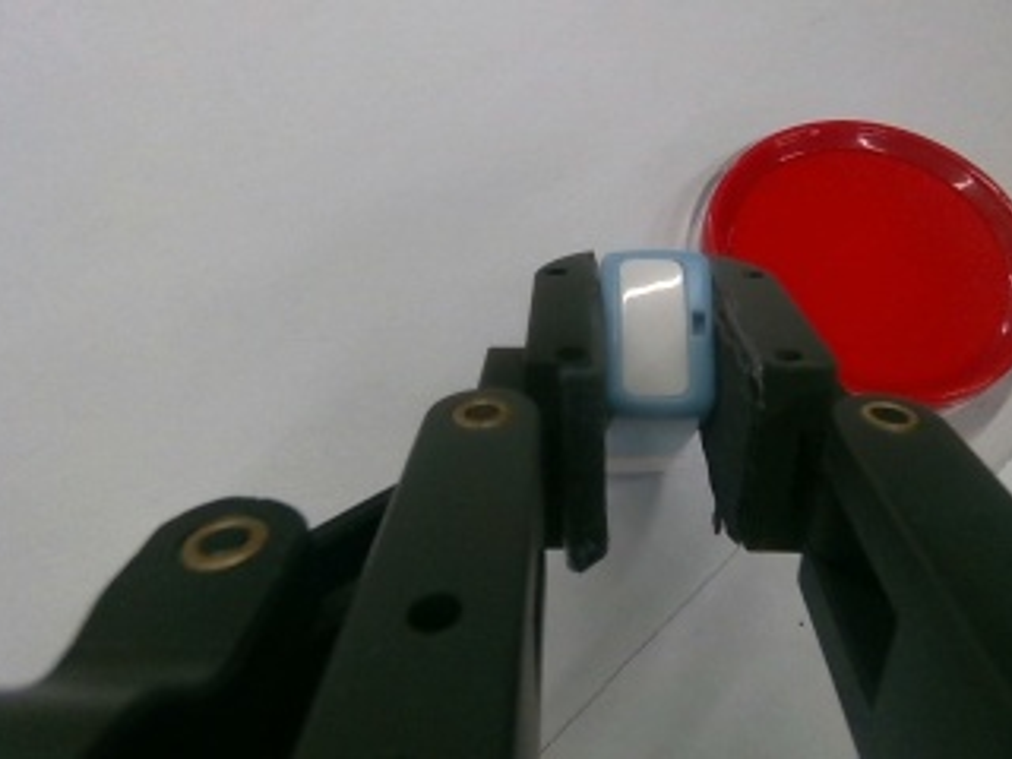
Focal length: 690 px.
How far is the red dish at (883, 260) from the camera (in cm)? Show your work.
Physical size ≈ 7.4 cm
Edges: (766, 136), (1011, 370)
Size in pixels = √((1011 - 766)² + (370 - 136)²) = 339 px
Depth = focal length × physical size / size in pixels = 690 × 7.4 / 339 = 15.1 cm
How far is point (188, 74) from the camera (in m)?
0.184
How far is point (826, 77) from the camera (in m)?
0.192
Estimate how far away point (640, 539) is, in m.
0.137
